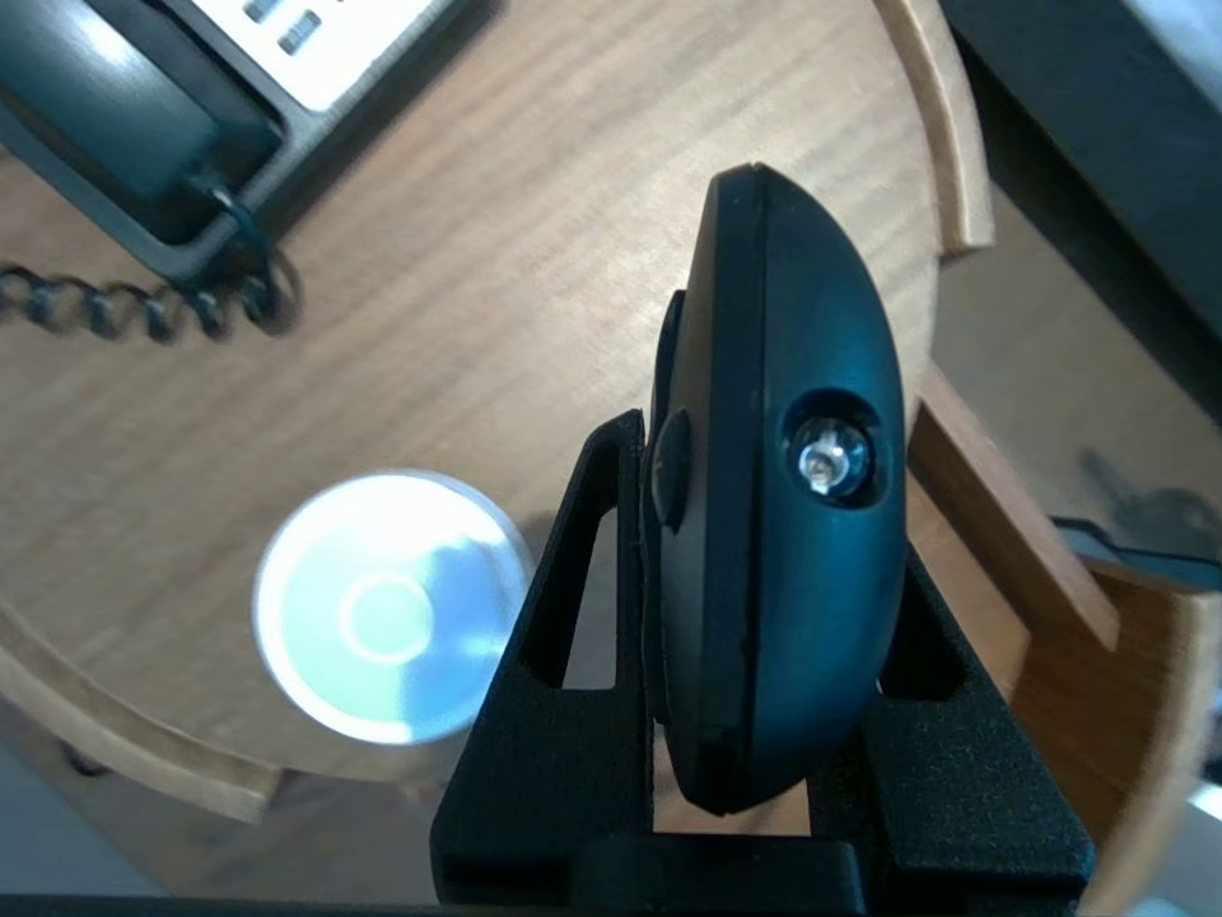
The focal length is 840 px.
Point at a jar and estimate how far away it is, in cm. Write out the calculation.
Pixel: (388, 605)
Endpoints: (329, 728), (439, 474)
Span in pixels = √((439 - 329)² + (728 - 474)²) = 277 px
Physical span ≈ 8.2 cm
Depth = focal length × physical span / span in pixels = 840 × 8.2 / 277 = 24.9 cm
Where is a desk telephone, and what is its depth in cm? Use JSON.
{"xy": [129, 142], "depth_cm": 23.0}
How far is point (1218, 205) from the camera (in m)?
0.635
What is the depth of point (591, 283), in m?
0.305
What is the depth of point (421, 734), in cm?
24.4
